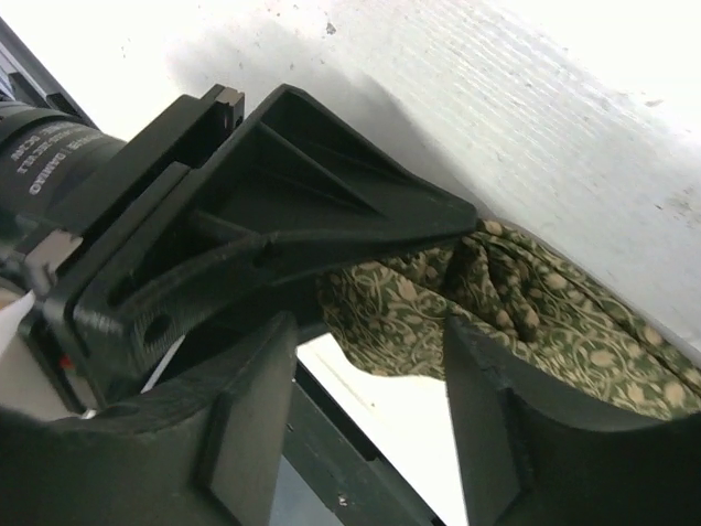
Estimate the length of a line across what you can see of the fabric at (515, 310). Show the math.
Actual size ~ 11.4 cm
Opposite edges: (320, 280), (657, 332)
Size in the image = sqrt((657 - 320)**2 + (332 - 280)**2) = 341 px
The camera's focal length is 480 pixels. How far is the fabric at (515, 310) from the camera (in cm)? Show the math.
Distance from the camera = focal length * actual size / size in the image = 480 * 11.4 / 341 = 16.0 cm
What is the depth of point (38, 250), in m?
0.10
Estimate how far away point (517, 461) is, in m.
0.07
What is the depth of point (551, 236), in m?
0.16
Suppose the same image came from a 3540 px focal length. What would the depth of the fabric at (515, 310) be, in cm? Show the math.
Distance from the camera = focal length * actual size / size in the image = 3540 * 11.4 / 341 = 118.3 cm
